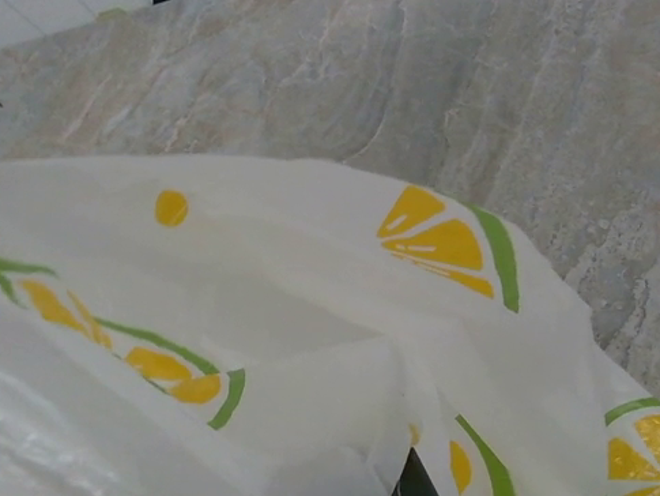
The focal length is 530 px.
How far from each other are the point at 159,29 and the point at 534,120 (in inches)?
13.92

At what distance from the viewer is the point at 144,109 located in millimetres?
479

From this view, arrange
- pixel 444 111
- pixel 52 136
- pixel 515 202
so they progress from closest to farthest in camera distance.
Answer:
pixel 515 202 → pixel 444 111 → pixel 52 136

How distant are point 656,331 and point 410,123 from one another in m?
0.207

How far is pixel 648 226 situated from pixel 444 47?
0.193m

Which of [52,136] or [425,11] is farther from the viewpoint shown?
[52,136]

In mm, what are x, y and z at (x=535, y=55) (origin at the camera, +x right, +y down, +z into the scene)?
(140, -131, 359)

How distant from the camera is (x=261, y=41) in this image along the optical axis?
0.458m

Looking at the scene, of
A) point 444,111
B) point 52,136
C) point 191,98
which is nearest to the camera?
point 444,111

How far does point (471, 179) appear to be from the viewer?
0.343 meters

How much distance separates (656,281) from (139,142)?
403 mm

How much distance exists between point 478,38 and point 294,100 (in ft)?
0.471

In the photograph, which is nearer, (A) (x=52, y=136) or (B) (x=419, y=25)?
(B) (x=419, y=25)

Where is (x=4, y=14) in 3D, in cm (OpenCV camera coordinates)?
(-32.7, -23.4, 57.7)

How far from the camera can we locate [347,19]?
0.432 m

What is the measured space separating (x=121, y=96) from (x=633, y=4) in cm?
41.5

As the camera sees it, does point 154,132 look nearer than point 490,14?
No

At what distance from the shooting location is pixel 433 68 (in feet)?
1.264

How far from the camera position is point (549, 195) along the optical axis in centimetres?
31.9

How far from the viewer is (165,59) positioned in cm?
49.3

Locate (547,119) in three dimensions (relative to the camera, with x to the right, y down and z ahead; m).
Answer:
(0.141, -0.083, 0.338)

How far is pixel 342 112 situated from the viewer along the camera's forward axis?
1.314 feet

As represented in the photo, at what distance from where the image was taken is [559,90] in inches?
13.48
